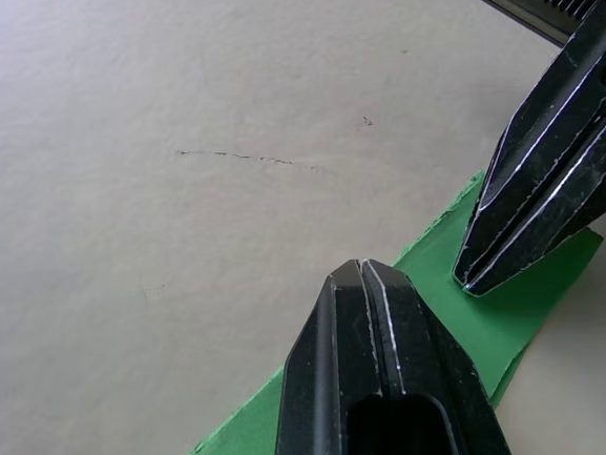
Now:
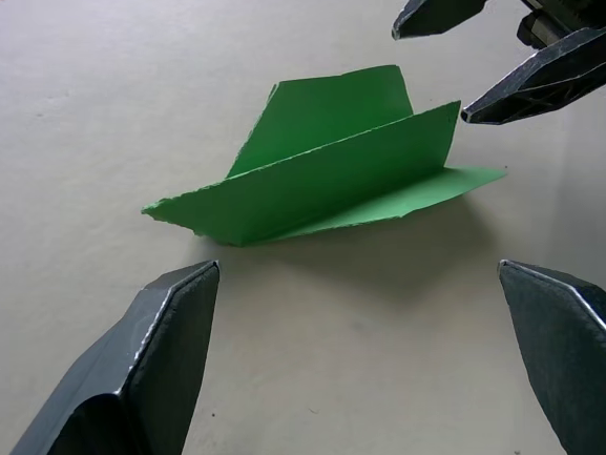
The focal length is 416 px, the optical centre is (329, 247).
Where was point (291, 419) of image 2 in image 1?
out of view
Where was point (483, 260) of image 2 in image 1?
[600, 316]
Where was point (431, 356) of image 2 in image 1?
out of view
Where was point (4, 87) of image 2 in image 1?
out of view
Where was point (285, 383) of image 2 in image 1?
out of view
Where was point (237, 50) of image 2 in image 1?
[80, 82]
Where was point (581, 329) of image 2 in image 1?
on the gripper
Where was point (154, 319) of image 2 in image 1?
on the gripper
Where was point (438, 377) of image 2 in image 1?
out of view
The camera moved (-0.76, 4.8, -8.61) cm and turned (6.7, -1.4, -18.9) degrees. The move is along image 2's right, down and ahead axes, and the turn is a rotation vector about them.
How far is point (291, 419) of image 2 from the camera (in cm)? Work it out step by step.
Match in image 1: out of view, so can't triangulate
Depth ~ 12.8 cm
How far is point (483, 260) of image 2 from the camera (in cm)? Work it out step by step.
Match in image 1: (600, 316)
Lens distortion: small
Corrected for the turn = (600, 316) rotated by (-6.7, 1.4, 18.9) degrees = (578, 460)
Parallax in y = 460 - 260 = 200 px
Pixels from centre = 460 - 247 = 213 px
Depth = (focal length * move down - pixels from centre * move ahead) / parallax = (416 * 4.8 - 213 * (-8.61)) / 200 = (1996.8 - (-1833.93)) / 200 = 3830.73 / 200 = 19.2 cm
